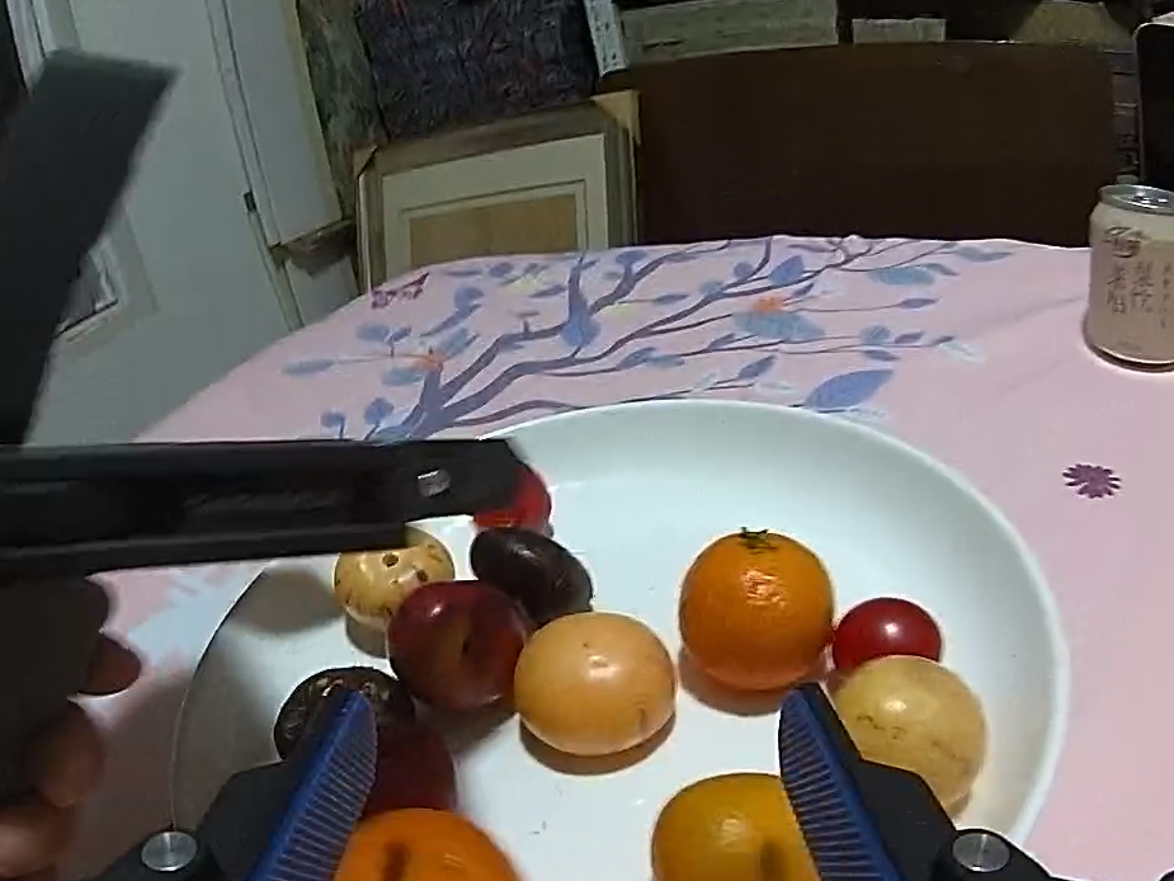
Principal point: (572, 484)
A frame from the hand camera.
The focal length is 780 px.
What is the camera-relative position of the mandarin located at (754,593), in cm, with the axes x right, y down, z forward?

(4.6, 2.5, 20.2)

